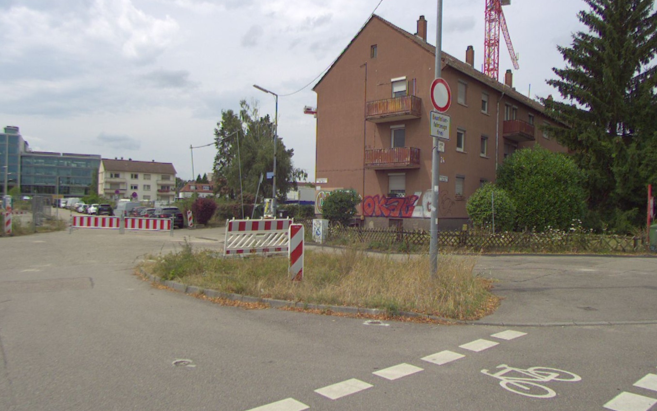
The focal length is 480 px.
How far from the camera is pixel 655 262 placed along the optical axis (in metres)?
13.5

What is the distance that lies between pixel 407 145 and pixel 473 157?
18.0 ft

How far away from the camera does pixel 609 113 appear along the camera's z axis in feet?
96.7

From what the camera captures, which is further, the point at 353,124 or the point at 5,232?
the point at 353,124

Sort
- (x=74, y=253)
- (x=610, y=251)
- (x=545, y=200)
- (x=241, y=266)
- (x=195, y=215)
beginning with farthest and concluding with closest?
(x=195, y=215), (x=545, y=200), (x=610, y=251), (x=74, y=253), (x=241, y=266)

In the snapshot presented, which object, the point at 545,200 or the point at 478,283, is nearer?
the point at 478,283

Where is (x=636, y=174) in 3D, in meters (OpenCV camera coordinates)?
(16.82, -1.62, 27.01)

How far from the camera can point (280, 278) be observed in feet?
26.0

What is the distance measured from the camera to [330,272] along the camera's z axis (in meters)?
9.18

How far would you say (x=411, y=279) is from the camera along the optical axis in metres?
8.02

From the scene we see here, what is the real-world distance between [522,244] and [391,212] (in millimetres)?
12297

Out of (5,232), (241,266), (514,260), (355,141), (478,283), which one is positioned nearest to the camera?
(478,283)

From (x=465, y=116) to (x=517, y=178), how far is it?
469 centimetres

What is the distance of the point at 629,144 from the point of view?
89.5 feet

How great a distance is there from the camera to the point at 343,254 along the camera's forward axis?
8874 mm

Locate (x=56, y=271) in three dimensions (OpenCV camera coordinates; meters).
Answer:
(-6.46, 1.51, 11.23)

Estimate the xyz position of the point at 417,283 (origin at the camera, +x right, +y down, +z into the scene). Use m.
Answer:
(1.39, 1.17, 7.62)

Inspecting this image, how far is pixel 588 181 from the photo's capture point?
28413 millimetres

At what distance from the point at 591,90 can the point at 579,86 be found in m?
0.78

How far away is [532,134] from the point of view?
114ft

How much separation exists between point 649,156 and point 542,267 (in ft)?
72.6

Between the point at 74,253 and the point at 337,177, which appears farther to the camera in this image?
the point at 337,177

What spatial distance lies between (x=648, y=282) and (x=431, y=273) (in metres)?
4.79
